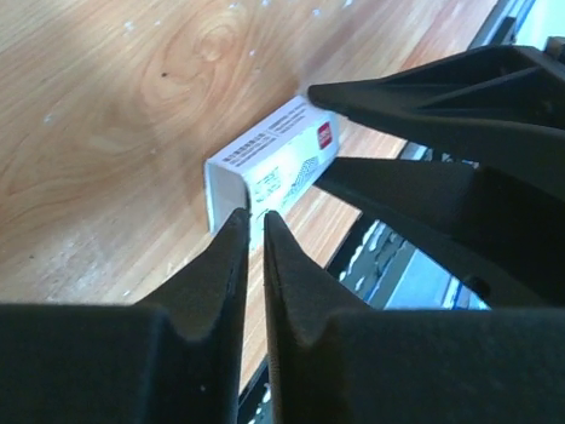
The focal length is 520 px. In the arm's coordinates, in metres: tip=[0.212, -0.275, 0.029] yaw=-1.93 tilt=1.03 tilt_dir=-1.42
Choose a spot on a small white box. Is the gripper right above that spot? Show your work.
Small white box: pixel (263, 170)
Where the gripper would land: (190, 191)
Gap right in the picture ≈ 0.016 m
Gap up in the picture ≈ 0.005 m
Picture right, in the arm's axes = (cos(yaw), sin(yaw)) = (cos(-1.93), sin(-1.93)) = (-0.352, -0.936)
Picture up, in the arm's axes = (-sin(yaw), cos(yaw)) = (0.936, -0.352)
Move = gap right · picture right + gap up · picture up = 0.016 · (-0.352, -0.936) + 0.005 · (0.936, -0.352) = (-0.001, -0.017) m
Goal = tip + move = (0.212, -0.275) + (-0.001, -0.017) = (0.211, -0.292) m
Distance to move = √((-0.001)² + (-0.017)²) = 0.017 m
Lined up (within 0.02 m)? 0.017 < 0.02, so yes
